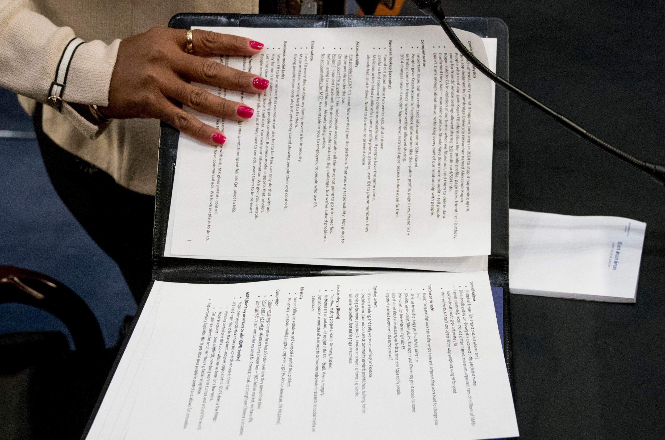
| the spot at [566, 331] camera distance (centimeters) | 57 |
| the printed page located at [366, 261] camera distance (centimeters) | 57 |
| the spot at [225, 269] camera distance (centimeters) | 58 |
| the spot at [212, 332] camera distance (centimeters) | 54 |
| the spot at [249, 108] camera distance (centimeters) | 59 |
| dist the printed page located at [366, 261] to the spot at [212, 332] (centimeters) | 14 |
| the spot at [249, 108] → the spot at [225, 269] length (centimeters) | 15 |
